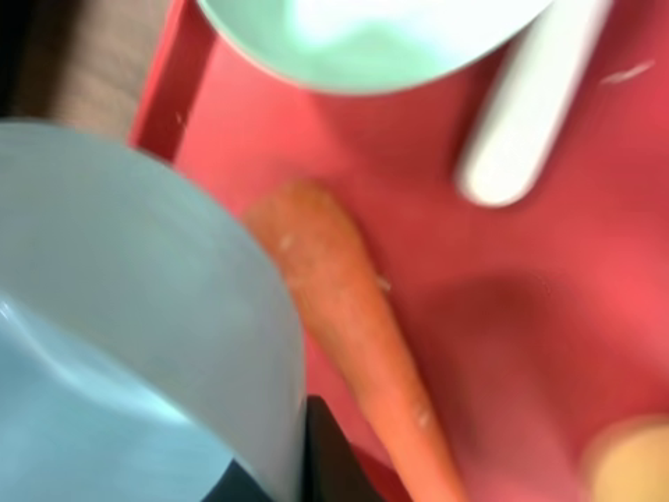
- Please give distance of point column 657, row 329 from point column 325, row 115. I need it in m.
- 0.141 m
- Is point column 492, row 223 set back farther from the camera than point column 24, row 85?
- Nope
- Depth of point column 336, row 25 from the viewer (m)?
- 0.168 m
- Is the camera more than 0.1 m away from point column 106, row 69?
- Yep
